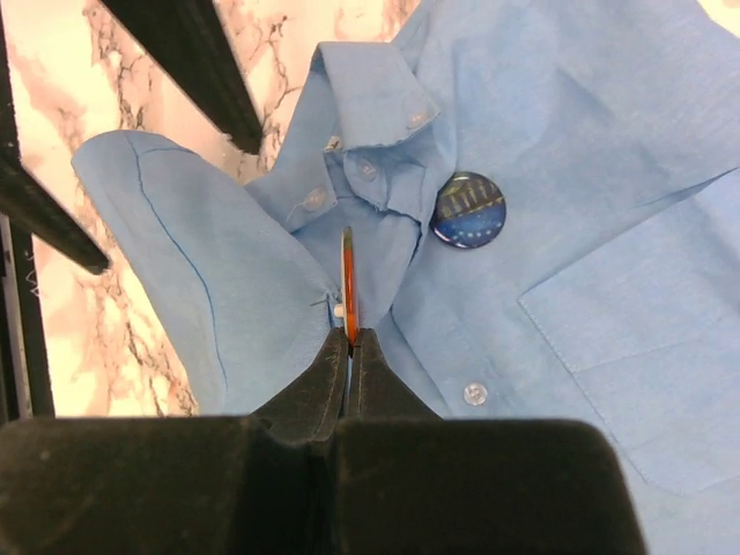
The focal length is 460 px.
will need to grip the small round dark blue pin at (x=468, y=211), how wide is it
3.8 centimetres

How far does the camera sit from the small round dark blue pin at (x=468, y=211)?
24.0 centimetres

